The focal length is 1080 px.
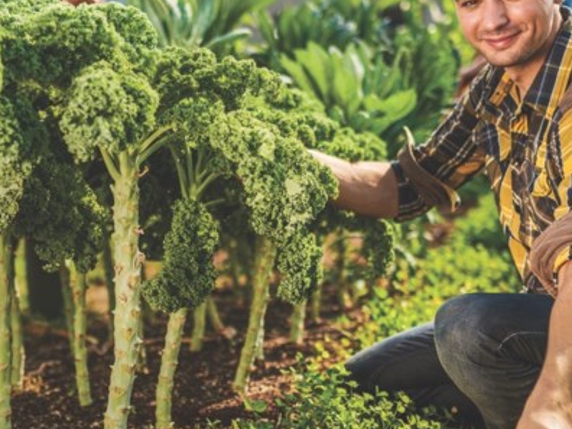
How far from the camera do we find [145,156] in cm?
228

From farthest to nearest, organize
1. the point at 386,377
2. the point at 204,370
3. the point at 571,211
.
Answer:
the point at 204,370
the point at 386,377
the point at 571,211

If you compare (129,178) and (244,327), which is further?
(244,327)

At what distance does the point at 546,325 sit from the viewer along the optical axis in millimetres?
2379

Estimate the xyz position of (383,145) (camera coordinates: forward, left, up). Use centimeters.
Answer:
(326, -29, 21)

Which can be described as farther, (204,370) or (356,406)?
(204,370)

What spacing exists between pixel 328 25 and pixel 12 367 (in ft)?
7.32

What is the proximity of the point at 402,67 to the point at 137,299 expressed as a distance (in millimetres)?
2587

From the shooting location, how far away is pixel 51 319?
4.00 m

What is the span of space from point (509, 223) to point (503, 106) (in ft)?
0.94

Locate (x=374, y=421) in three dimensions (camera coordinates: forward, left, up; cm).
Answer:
(257, -21, -49)

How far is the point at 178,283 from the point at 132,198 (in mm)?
207

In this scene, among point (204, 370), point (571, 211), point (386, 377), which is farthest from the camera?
point (204, 370)

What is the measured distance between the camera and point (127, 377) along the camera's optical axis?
7.60 feet

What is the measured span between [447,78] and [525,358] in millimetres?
2290

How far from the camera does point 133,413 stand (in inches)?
112

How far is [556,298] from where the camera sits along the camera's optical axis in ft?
6.66

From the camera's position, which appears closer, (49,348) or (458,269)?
(49,348)

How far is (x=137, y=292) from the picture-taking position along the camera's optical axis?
7.64 ft

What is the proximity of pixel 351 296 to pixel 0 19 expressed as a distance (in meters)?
2.39

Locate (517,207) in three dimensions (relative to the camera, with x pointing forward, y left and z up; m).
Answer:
(2.61, -0.55, 0.02)

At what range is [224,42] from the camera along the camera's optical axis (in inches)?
141

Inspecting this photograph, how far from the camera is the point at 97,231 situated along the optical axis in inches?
93.7
